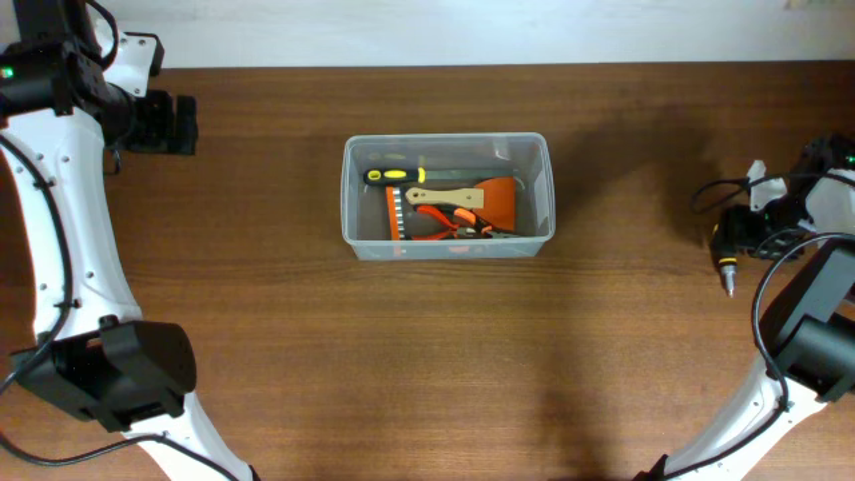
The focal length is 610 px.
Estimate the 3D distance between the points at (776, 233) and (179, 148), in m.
0.764
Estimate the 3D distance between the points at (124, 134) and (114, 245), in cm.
17.8
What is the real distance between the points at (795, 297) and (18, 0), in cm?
74.5
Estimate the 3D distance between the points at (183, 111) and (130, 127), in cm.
7.3
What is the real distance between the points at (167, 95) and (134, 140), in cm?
6.1
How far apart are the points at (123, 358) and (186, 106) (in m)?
0.339
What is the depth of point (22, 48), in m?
0.531
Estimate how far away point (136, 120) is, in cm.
63.6
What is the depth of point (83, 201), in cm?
46.9
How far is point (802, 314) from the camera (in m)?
0.547
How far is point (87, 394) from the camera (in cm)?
47.7
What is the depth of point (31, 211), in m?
0.462
